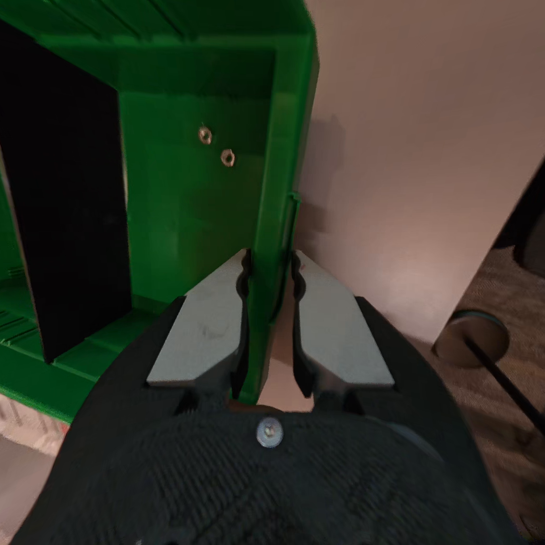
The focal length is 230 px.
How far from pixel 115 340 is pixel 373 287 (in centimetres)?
21.0

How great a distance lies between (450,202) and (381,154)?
0.051 m

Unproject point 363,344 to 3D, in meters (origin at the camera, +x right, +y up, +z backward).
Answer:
(0.029, -0.023, -0.074)

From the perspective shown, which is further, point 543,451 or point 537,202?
point 543,451

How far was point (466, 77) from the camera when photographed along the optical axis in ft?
0.399

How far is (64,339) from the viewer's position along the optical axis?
171 millimetres

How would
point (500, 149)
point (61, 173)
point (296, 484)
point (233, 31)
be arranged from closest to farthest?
point (296, 484) < point (233, 31) < point (500, 149) < point (61, 173)

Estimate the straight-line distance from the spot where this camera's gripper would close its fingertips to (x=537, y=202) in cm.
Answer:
22.4

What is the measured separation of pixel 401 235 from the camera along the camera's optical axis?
0.152m

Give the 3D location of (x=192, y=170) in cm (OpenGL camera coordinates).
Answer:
(-6.0, 7.7, -17.1)

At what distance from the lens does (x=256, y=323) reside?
0.463ft

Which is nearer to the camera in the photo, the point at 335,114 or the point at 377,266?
the point at 335,114

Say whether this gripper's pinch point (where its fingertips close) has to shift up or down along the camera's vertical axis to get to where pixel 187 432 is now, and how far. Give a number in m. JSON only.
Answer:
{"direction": "down", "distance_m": 0.049}

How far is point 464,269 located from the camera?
14.8 centimetres

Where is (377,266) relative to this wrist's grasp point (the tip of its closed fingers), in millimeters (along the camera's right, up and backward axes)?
(75, -10, -10)

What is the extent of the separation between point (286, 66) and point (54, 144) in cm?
14.7

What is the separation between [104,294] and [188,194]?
0.113 m

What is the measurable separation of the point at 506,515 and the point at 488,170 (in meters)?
0.158

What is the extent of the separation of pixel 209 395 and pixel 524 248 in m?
0.273

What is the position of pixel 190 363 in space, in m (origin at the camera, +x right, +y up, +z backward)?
(-0.024, -0.027, -0.068)

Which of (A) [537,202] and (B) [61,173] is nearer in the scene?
(B) [61,173]

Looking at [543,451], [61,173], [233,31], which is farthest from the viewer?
[543,451]

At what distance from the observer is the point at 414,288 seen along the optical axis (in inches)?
6.30

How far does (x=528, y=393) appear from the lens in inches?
34.48

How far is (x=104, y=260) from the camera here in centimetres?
18.9

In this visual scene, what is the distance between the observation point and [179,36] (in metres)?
0.105

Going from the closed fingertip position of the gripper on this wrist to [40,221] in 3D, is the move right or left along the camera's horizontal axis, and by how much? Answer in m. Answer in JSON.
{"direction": "left", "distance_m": 0.143}
